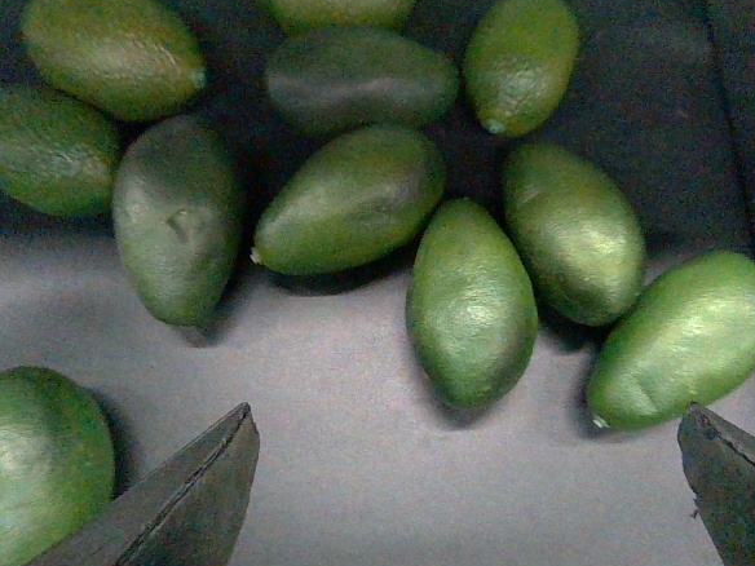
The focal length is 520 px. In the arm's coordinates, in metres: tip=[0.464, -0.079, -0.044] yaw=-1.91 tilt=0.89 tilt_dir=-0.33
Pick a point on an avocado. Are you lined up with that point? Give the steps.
Avocado: pixel (472, 303)
Spot straight below the gripper: (433, 462)
Gap right in the picture ≈ 0.014 m
Gap up in the picture ≈ 0.056 m
Picture right, in the arm's axes = (cos(yaw), sin(yaw)) = (cos(-1.91), sin(-1.91)) = (-0.333, -0.943)
Picture up, in the arm's axes = (-sin(yaw), cos(yaw)) = (0.943, -0.333)
Move = gap right * picture right + gap up * picture up = 0.014 * (-0.333, -0.943) + 0.056 * (0.943, -0.333) = (0.048, -0.032) m
Goal = tip + move = (0.464, -0.079) + (0.048, -0.032) = (0.512, -0.111) m
Length of the move = sqrt(0.048^2 + (-0.032)^2) = 0.058 m
Lined up (within 0.02 m)? 0.058 >= 0.02, so no
